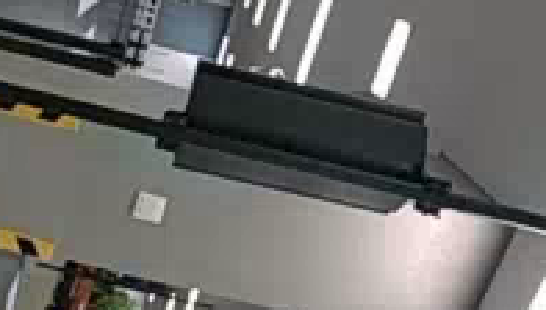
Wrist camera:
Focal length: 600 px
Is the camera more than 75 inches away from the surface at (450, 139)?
yes

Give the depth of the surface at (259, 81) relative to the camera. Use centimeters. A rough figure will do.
Its depth is about 174 centimeters.

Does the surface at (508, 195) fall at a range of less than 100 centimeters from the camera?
no

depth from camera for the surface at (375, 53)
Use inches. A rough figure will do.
The camera is 187 inches from the surface at (375, 53).

